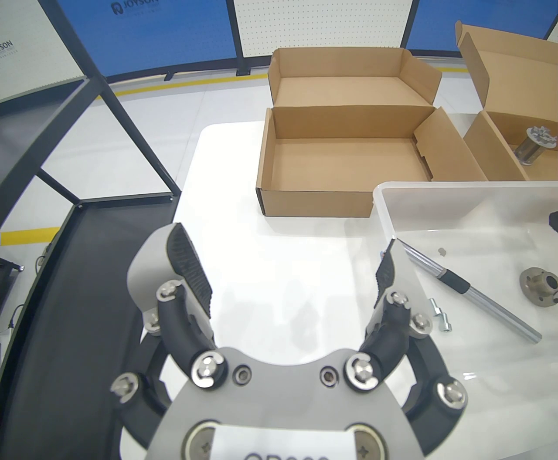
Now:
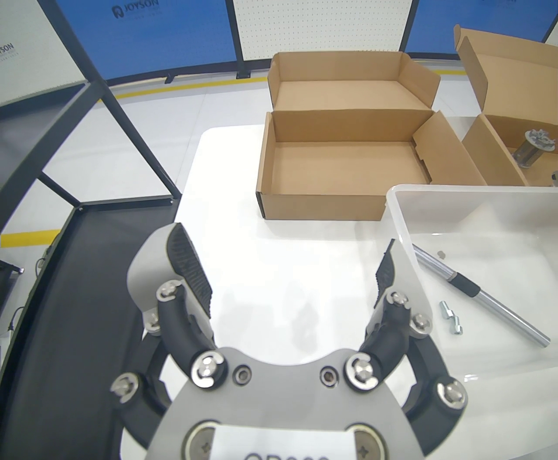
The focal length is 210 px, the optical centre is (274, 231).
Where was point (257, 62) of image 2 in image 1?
[257, 59]
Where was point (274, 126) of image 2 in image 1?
[274, 122]
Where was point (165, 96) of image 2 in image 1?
[165, 93]
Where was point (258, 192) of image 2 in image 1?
[258, 188]
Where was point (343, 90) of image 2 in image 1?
[344, 87]
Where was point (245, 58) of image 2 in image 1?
[245, 55]
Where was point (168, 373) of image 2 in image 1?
[168, 373]
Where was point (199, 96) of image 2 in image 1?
[199, 93]
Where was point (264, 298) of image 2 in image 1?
[264, 294]
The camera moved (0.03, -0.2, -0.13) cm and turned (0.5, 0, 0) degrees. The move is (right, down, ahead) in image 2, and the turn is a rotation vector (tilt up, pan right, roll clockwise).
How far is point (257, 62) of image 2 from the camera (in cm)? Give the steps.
Same point in image 1: (257, 59)
Lens distortion: too large to triangulate
Depth by eye: about 154.6 cm
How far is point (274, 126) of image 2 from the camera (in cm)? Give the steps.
Same point in image 1: (274, 122)
Lens distortion: small
With the camera's turn undone = (274, 122) rotated by (-0.5, 0, 0) degrees = (274, 124)
Parallax in y = 124 - 126 = -2 px, too small to triangulate
Depth by eye: about 40.6 cm
